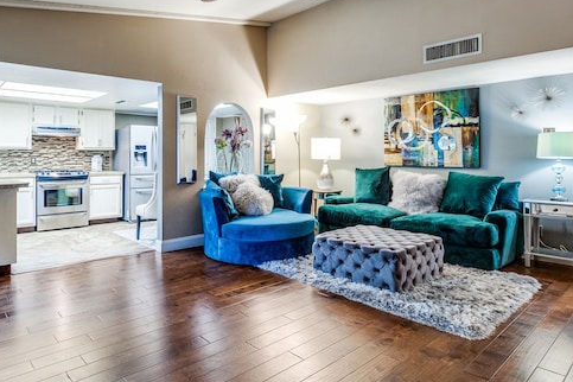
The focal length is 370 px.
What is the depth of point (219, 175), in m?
4.89
